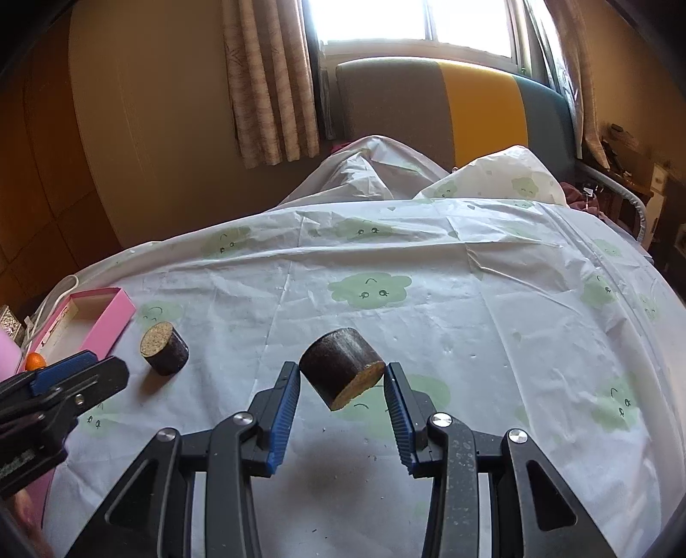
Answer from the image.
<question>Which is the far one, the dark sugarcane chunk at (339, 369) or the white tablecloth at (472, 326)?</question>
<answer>The white tablecloth</answer>
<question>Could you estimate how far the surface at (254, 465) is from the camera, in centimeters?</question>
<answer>About 6.3 centimeters</answer>
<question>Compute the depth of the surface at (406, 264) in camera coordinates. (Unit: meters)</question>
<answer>About 0.231 meters</answer>
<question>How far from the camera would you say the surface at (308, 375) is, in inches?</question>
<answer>About 4.4 inches</answer>
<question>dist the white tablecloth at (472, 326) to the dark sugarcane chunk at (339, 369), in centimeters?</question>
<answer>About 11.6 centimeters</answer>
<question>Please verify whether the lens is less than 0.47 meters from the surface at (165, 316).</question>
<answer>Yes</answer>
